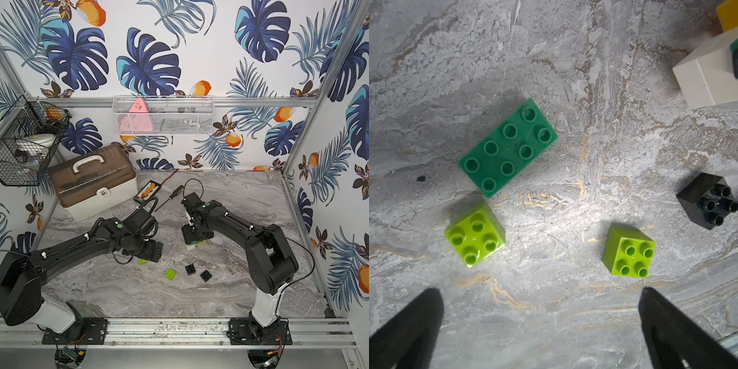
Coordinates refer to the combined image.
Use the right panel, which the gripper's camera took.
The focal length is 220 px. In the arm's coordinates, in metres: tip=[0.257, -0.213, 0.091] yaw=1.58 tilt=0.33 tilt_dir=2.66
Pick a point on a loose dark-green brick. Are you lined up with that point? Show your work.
Loose dark-green brick: pixel (508, 148)
Going straight down, the gripper lands at: (525, 231)
Offset right in the picture ≈ -0.012 m
Offset up in the picture ≈ 0.062 m
Picture right, in the arm's axes = (cos(yaw), sin(yaw)) = (cos(1.58), sin(1.58)) = (-0.009, 1.000)
Picture up, in the arm's axes = (-sin(yaw), cos(yaw)) = (-1.000, -0.009)
Move = offset right × picture right + offset up × picture up = -0.012 × (-0.009, 1.000) + 0.062 × (-1.000, -0.009) = (-0.062, -0.013) m
Goal = tip + move = (0.257, -0.213) + (-0.062, -0.013) = (0.195, -0.226) m
Distance to move = √((-0.062)² + (-0.013)²) = 0.063 m
Lined up (within 0.02 m)? 0.063 ≥ 0.02, so no
